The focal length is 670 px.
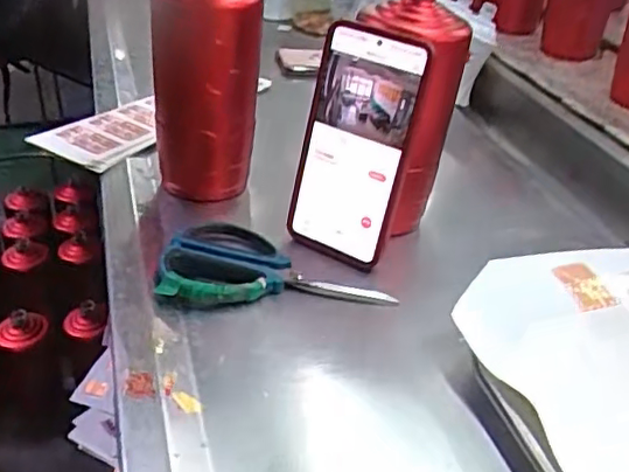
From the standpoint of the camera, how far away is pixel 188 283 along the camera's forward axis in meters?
0.456

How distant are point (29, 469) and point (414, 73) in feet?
2.919

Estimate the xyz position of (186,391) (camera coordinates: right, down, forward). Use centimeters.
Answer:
(-7.4, 9.0, 38.7)

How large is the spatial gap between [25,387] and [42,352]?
0.202 ft

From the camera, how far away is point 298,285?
1.571ft

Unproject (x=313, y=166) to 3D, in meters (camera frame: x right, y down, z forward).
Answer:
(-0.001, -0.053, 0.511)

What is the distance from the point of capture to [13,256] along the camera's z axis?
1187mm

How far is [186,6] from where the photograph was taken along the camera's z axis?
0.518 meters

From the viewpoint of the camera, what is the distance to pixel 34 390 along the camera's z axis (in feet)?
3.618

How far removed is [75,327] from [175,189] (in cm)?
55.8

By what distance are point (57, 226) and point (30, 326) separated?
297mm

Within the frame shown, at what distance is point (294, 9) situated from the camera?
1.076m

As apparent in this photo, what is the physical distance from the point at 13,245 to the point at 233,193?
776 millimetres

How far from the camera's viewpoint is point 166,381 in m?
0.387

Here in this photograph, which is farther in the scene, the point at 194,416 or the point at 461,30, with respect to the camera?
the point at 461,30

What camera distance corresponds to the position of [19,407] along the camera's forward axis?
108.5 centimetres

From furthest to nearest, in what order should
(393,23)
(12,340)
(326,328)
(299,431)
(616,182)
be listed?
1. (12,340)
2. (616,182)
3. (393,23)
4. (326,328)
5. (299,431)

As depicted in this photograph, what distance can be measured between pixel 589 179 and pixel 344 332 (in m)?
0.367

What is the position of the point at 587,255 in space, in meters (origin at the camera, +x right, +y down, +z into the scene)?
(0.204, 0.014, 0.502)

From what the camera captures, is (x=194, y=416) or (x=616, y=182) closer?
(x=194, y=416)

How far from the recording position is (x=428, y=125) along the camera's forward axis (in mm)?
491

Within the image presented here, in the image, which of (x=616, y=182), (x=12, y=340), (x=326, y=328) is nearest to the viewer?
(x=326, y=328)

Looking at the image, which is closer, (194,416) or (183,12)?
(194,416)
